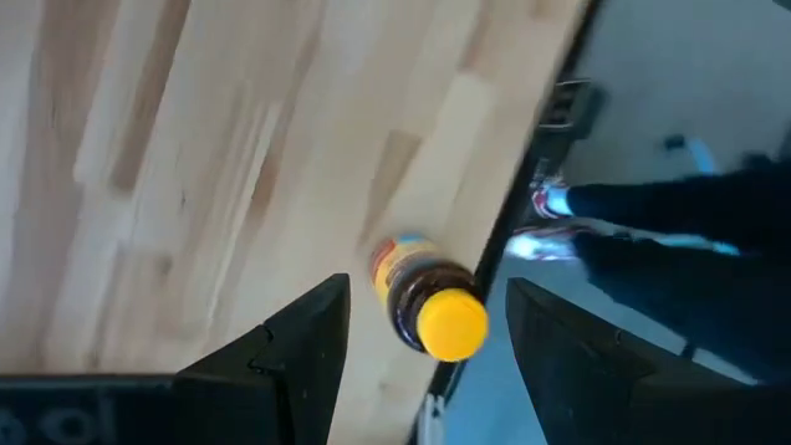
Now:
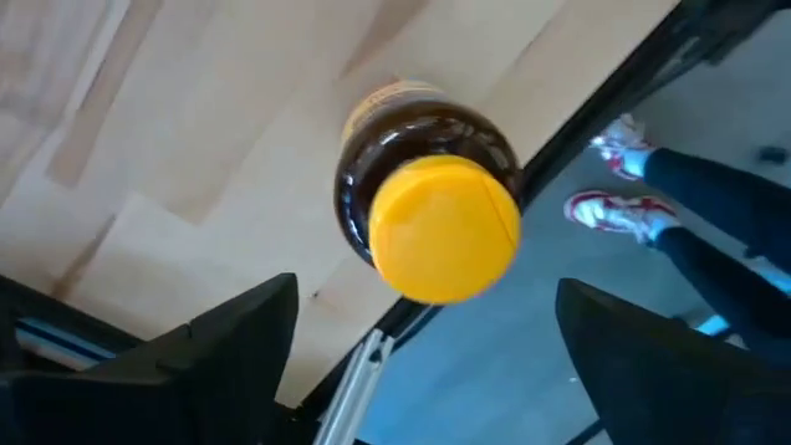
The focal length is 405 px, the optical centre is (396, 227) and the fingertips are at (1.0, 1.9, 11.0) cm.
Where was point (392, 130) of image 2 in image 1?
[411, 283]
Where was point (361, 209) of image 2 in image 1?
[410, 325]
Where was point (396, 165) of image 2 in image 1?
[420, 300]
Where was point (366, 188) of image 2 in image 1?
[409, 314]
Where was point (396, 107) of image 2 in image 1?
[409, 271]
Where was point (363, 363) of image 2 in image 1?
[429, 421]
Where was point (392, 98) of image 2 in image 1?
[402, 264]
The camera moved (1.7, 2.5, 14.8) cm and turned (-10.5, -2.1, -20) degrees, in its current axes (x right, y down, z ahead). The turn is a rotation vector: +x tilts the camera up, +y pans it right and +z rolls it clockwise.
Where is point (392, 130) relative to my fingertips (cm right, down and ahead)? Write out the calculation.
Same point in image 1: (411, 283)
Lens distortion: small
With the camera's turn undone = (411, 283) rotated by (10.5, 2.1, 20) degrees = (418, 214)
Disparity in y = 214 - 130 = 84 px
Pixels from centre = 214 - 227 = -13 px
Depth = (focal length * move down - pixels from centre * move ahead) / disparity = (405 * 2.5 - (-13) * 14.8) / 84 = (1012.5 - (-192.4)) / 84 = 1204.9 / 84 = 14.3 cm
Right of the camera = (x - centre x) * depth / focal length = (392 - 396) * 14.3 / 405 = -0.1 cm
Down from the camera = (y - centre y) * depth / focal length = (130 - 227) * 14.3 / 405 = -3.4 cm
Offset = (right, down, depth) - fingertips = (-0.1, -3.4, 14.3) - (1.0, 1.9, 11.0) = (-1.1, -5.3, 3.3) cm
Between the fingers? no
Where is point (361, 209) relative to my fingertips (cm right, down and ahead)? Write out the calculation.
Same point in image 1: (410, 325)
Lens distortion: small
With the camera's turn undone = (410, 325) rotated by (10.5, 2.1, 20) degrees = (403, 252)
Disparity in y = 252 - 209 = 43 px
Pixels from centre = 252 - 227 = 25 px
Depth = (focal length * move down - pixels from centre * move ahead) / disparity = (405 * 2.5 - 25 * 14.8) / 43 = (1012.5 - 370) / 43 = 642.5 / 43 = 14.9 cm
Right of the camera = (x - centre x) * depth / focal length = (361 - 396) * 14.9 / 405 = -1.3 cm
Down from the camera = (y - centre y) * depth / focal length = (209 - 227) * 14.9 / 405 = -0.7 cm
Offset = (right, down, depth) - fingertips = (-1.3, -0.7, 14.9) - (1.0, 1.9, 11.0) = (-2.3, -2.6, 3.9) cm
Between the fingers? no
